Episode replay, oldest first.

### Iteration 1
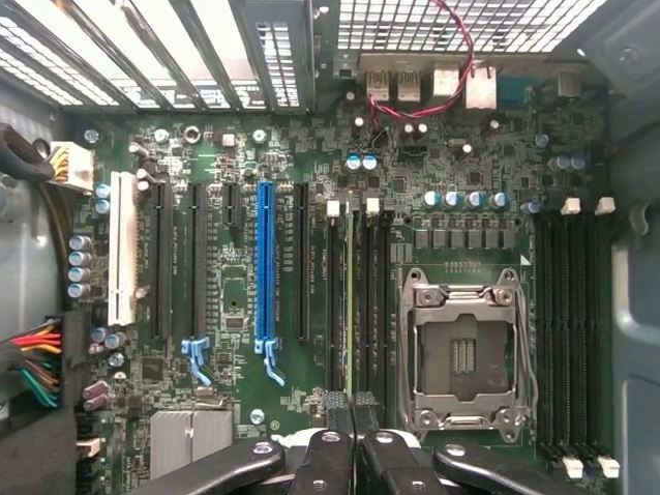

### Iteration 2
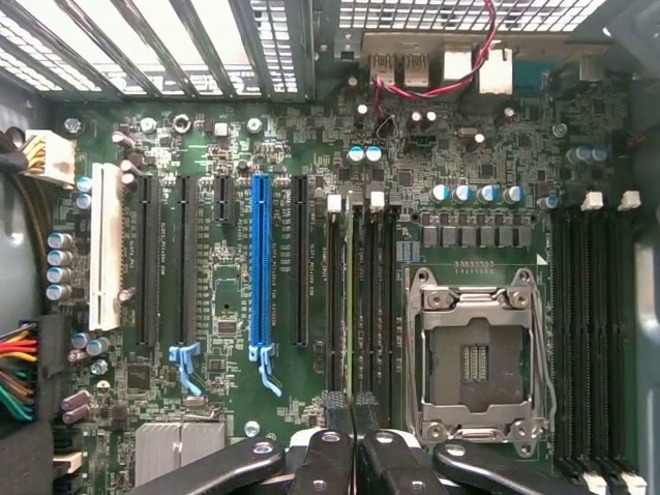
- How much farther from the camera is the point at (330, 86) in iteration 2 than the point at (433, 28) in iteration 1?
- 3.7 centimeters.
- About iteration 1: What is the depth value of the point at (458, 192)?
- 24.7 centimeters.
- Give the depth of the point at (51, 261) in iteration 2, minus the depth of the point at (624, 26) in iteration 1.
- 3.6 centimeters.
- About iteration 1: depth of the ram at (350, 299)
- 23.7 centimeters.
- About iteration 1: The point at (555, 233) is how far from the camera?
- 24.3 centimeters.
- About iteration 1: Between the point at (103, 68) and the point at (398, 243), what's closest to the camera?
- The point at (103, 68).
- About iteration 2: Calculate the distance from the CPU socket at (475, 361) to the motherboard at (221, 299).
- 14.3 centimeters.
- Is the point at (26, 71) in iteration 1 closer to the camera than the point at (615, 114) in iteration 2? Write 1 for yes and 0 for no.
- 1
